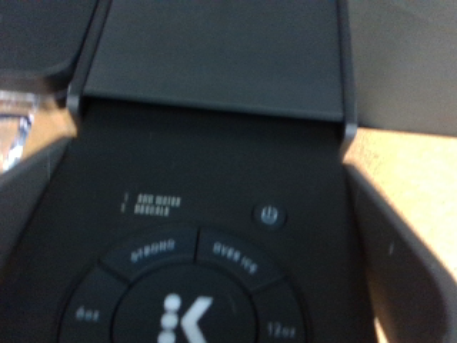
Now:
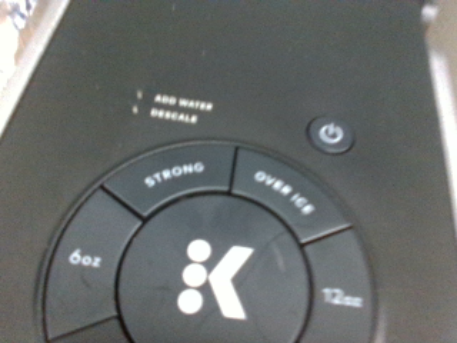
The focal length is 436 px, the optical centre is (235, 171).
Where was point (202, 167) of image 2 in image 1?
[173, 242]
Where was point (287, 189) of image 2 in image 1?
[237, 253]
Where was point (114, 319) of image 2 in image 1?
out of view
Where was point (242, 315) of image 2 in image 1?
out of view
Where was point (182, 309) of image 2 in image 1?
out of view
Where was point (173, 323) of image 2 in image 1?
out of view
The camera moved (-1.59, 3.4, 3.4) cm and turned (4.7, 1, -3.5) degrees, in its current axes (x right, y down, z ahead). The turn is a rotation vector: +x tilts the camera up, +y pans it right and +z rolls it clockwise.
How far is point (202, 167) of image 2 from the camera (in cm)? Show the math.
Match in image 1: (173, 242)
Lens distortion: small
Without the rotation = (173, 242) rotated by (-4.7, -1, 3.5) degrees = (159, 275)
Shift in y = 275 - 167 = 108 px
Pixels from centre = 275 - 171 = 104 px
Depth = (focal length × move down - pixels from centre × move ahead) / shift = (436 × 3.4 - 104 × 3.4) / 108 = (1482.4 - 353.6) / 108 = 1128.8 / 108 = 10.5 cm
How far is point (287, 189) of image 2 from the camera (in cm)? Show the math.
Match in image 1: (237, 253)
Lens distortion: small
Without the rotation = (237, 253) rotated by (-4.7, -1, 3.5) degrees = (223, 290)
Shift in y = 290 - 189 = 101 px
Pixels from centre = 290 - 171 = 119 px
Depth = (focal length × move down - pixels from centre × move ahead) / shift = (436 × 3.4 - 119 × 3.4) / 101 = (1482.4 - 404.6) / 101 = 1077.8 / 101 = 10.7 cm
